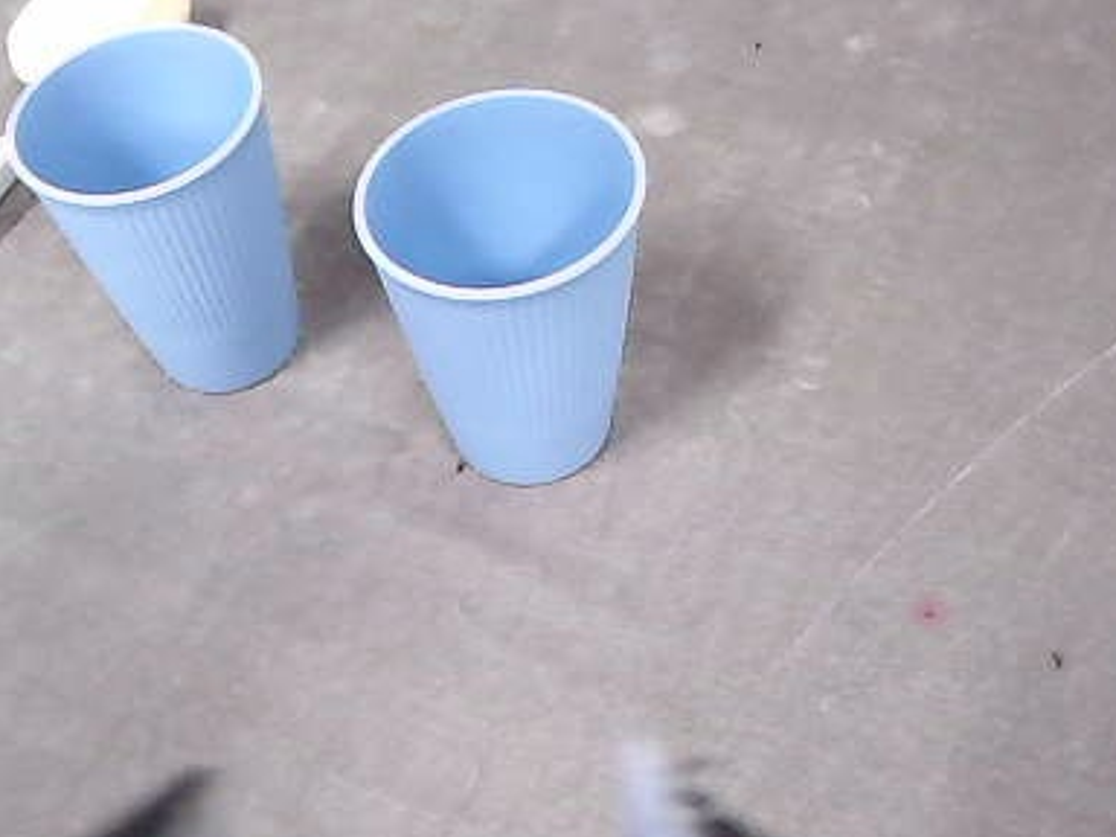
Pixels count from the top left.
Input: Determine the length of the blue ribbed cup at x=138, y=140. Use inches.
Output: 4.6
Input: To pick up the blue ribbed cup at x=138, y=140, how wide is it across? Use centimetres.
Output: 7.0
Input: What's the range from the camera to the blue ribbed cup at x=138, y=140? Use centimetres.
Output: 45.3
